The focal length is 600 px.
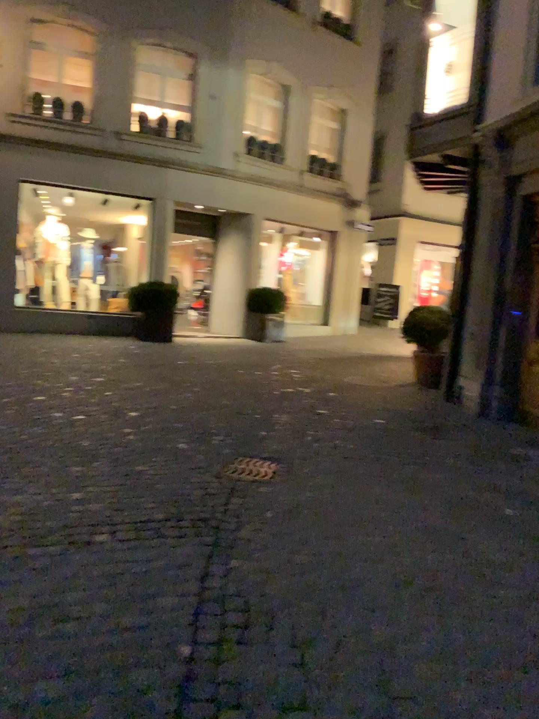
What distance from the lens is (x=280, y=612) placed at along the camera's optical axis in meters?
2.44

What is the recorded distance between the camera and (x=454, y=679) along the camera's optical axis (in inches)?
81.6

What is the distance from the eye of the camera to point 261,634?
2.28m

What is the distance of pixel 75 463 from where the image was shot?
4.01m

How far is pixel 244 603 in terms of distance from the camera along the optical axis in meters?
2.50

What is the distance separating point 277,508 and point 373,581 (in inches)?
38.0

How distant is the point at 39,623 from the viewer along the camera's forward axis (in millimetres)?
2207

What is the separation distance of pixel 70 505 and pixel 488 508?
2538 millimetres

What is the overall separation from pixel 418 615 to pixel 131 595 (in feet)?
3.92

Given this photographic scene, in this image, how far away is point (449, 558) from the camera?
3.02 metres

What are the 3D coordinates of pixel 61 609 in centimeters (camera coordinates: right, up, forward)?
(-80, -100, 231)

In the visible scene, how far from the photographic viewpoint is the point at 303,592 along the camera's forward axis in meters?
2.61

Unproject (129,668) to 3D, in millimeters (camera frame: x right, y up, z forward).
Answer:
(-474, -1076, 2025)

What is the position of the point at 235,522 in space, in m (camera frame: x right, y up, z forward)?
(-0.18, -0.96, 3.35)

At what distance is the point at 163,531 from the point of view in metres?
3.14

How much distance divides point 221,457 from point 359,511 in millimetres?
1318
